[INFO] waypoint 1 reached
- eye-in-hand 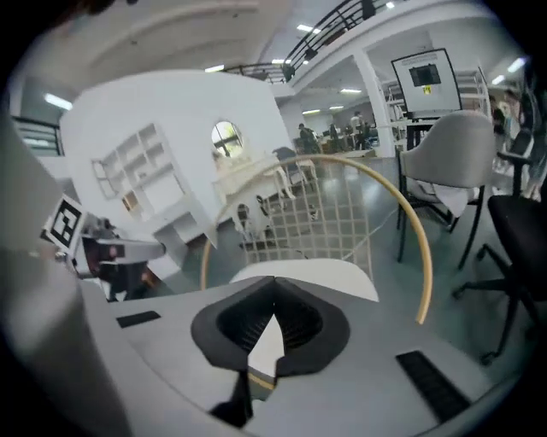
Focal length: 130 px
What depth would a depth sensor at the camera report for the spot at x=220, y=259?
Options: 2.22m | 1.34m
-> 1.34m
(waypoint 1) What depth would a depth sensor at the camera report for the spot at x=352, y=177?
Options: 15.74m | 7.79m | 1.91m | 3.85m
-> 1.91m
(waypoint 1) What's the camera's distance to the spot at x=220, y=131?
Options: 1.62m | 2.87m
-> 1.62m
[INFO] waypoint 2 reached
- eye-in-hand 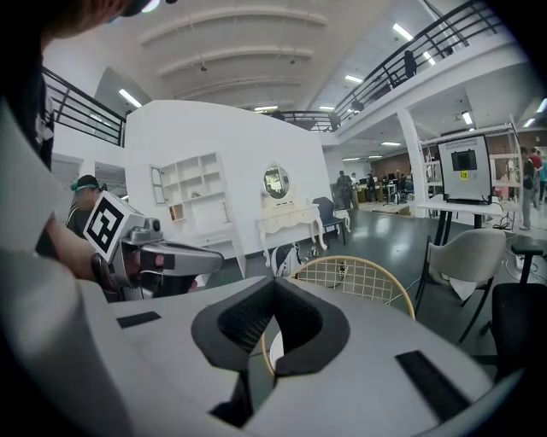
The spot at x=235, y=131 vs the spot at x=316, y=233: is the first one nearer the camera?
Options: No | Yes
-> Yes
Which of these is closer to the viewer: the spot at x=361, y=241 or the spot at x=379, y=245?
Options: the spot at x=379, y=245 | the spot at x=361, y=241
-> the spot at x=379, y=245
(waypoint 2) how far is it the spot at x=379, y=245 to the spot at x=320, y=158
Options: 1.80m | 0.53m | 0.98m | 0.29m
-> 1.80m
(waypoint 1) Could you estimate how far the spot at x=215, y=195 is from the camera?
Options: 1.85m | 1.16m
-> 1.85m
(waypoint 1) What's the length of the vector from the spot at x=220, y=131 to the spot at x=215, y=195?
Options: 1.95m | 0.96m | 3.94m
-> 0.96m
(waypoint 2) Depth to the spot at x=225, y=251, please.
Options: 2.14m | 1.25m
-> 2.14m
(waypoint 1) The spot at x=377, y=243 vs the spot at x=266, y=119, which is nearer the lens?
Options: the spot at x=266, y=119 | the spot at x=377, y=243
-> the spot at x=377, y=243
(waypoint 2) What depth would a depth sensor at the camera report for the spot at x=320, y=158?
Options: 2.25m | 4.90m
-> 2.25m
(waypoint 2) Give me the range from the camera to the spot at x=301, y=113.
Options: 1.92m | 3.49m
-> 3.49m
